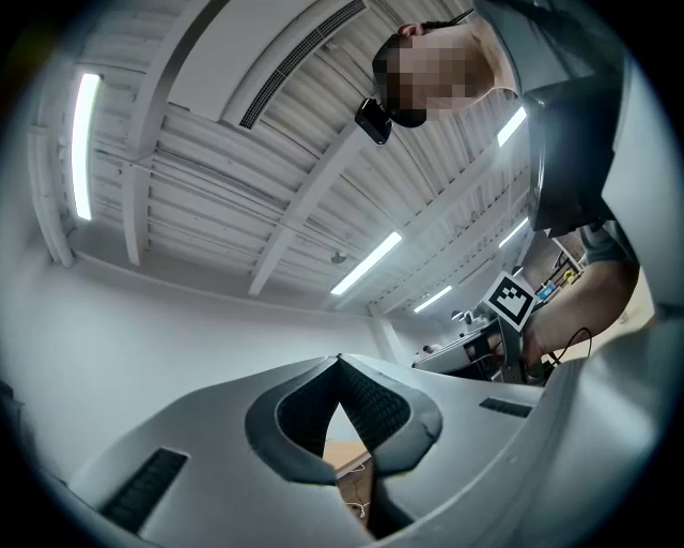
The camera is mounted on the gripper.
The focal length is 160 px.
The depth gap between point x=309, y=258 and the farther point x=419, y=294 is 2.05 meters.
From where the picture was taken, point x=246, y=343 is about 1.66 meters away.
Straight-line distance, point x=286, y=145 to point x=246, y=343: 2.09 meters.
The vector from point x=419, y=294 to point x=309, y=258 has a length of 3.44 meters.
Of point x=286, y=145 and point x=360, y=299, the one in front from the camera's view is point x=286, y=145.
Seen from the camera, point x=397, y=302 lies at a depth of 3.43 meters.
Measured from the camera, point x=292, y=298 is 2.42 meters away.
